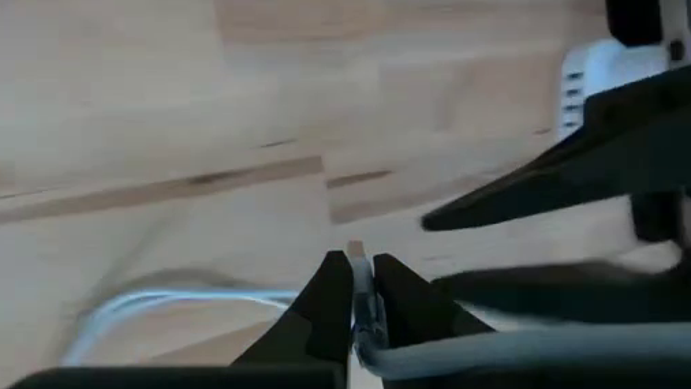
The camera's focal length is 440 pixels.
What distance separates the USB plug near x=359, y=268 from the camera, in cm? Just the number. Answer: 9.7
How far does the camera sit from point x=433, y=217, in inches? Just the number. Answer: 5.1
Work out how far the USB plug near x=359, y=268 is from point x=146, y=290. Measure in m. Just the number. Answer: 0.159
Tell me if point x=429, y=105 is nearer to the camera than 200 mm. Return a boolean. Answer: false
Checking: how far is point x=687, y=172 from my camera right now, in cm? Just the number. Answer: 11.5
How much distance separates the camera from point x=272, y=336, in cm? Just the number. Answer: 6.4
